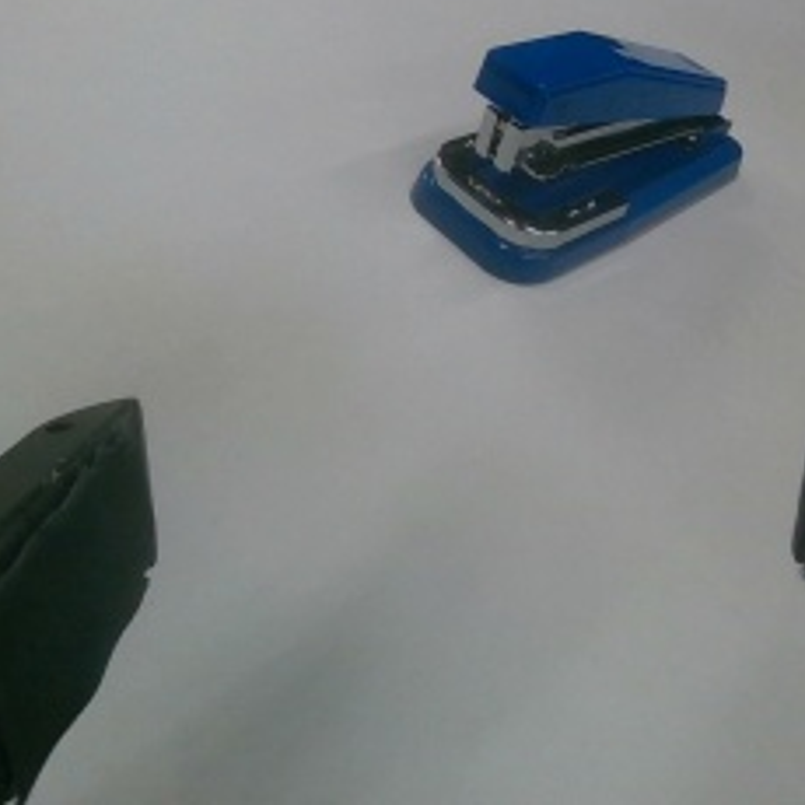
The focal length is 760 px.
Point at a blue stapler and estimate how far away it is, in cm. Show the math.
Location: (603, 148)
Edge pixels: (425, 216), (702, 68)
Span in the image = √((702 - 425)² + (216 - 68)²) = 314 px
Real span ≈ 10.4 cm
Distance from the camera = focal length × real span / span in the image = 760 × 10.4 / 314 = 25.2 cm
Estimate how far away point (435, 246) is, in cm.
24.0
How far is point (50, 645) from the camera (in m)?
0.07
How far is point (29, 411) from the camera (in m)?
0.18
